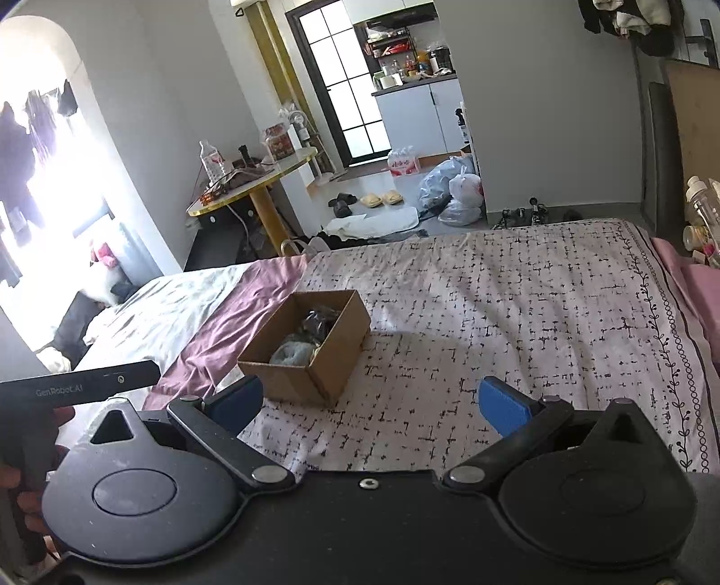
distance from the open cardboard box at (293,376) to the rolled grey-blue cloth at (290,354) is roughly 3.1 inches
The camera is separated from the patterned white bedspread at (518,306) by 21.8 inches.
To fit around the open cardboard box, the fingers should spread 9.4 inches.
